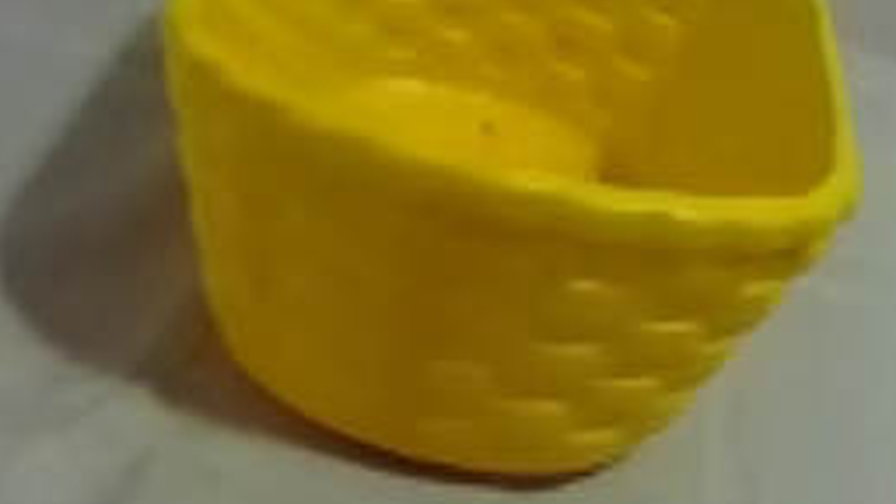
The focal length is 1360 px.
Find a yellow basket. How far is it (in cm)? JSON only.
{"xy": [505, 82], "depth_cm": 52.6}
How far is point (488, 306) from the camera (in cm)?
32.9
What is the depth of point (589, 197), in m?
0.31
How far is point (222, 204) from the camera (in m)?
0.34
